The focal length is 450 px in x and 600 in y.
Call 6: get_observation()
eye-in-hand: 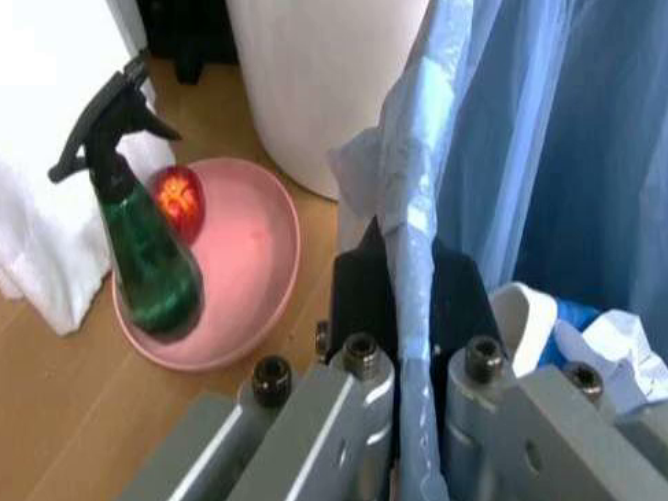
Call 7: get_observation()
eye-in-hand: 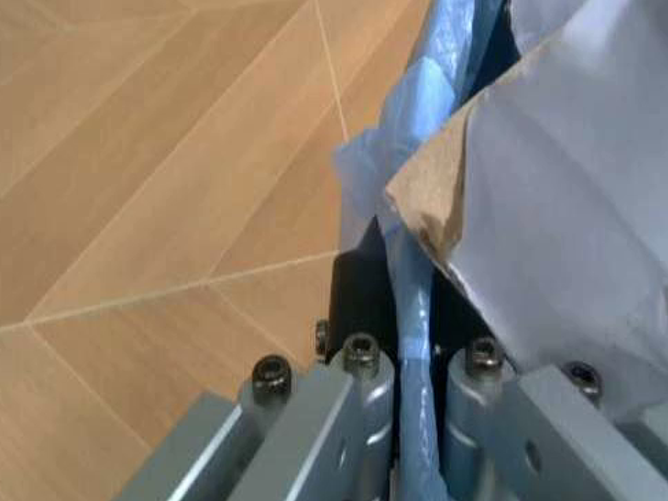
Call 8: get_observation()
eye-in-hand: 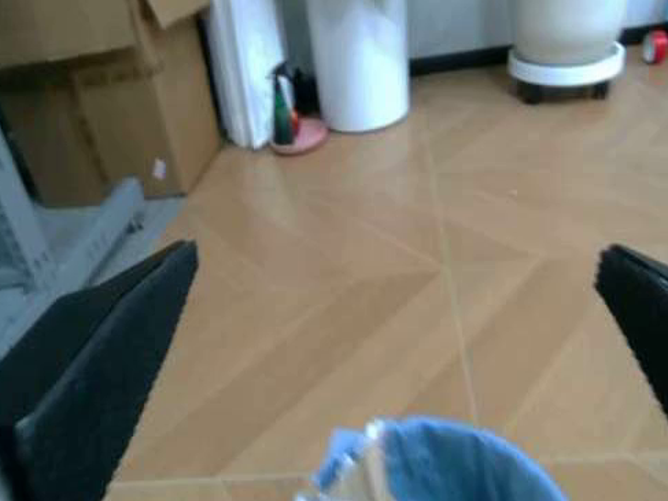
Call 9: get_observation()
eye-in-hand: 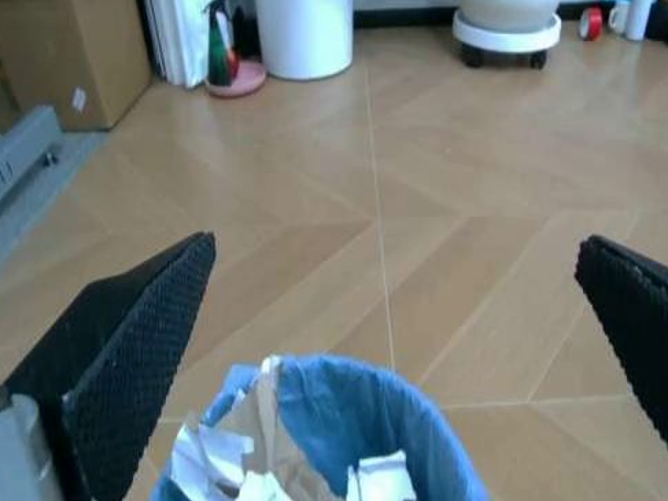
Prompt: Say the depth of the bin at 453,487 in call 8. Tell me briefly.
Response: Depth: 43.0 cm.

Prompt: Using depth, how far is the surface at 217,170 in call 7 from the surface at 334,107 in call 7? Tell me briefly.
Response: I get 18.7 cm.

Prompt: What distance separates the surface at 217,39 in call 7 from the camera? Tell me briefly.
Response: The surface at 217,39 in call 7 sits about 73.5 cm away.

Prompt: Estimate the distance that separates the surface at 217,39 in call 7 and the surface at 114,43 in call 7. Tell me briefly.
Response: approx 16.1 cm

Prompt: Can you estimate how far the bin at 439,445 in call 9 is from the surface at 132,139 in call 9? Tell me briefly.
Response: 124.6 cm

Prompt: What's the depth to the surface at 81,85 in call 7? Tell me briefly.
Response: It's about 69.1 cm away.

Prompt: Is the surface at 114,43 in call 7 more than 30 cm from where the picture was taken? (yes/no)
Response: Yes

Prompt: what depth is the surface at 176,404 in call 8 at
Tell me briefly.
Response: About 84.7 cm from the camera.

